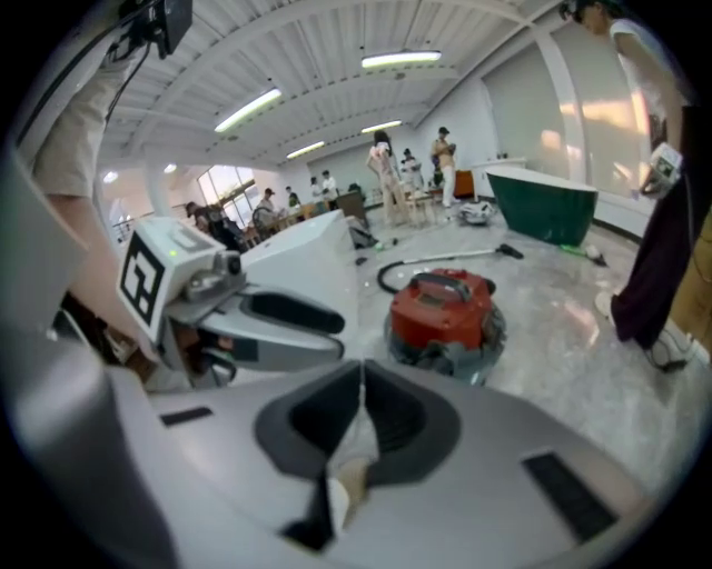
Pixel (335, 126) appears at a camera distance of 3.85 m.
From the camera's viewpoint, the closer of the vacuum cleaner at (445, 312) and pixel (330, 256) is the vacuum cleaner at (445, 312).
The z-distance from the camera to pixel (382, 298) is 1.15 m.
In this image, the depth of pixel (447, 351) is roughly 0.27 m.
